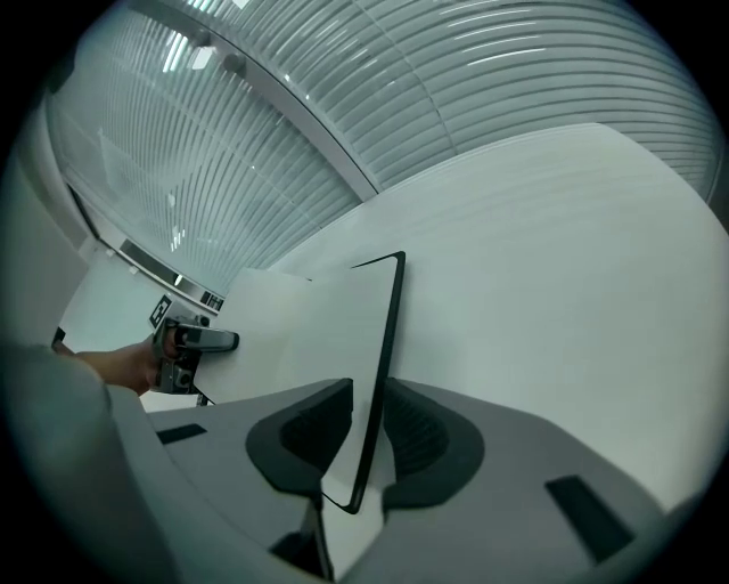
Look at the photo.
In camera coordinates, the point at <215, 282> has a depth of 77 cm.
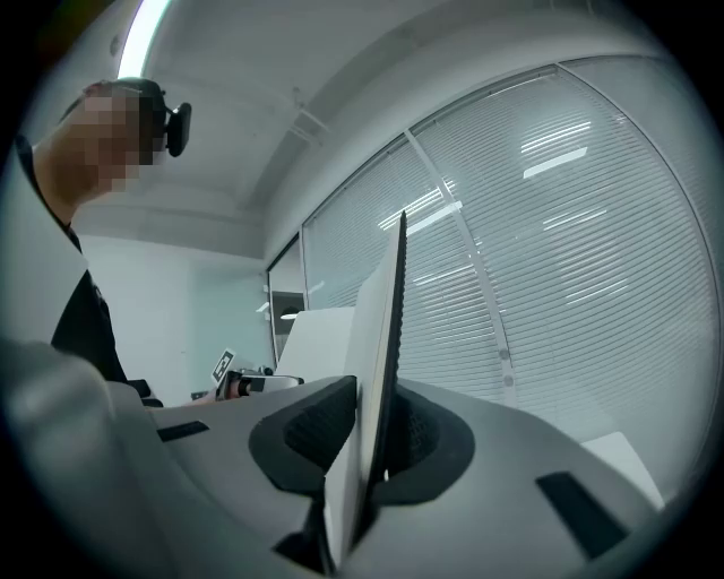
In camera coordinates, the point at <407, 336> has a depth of 78 cm.
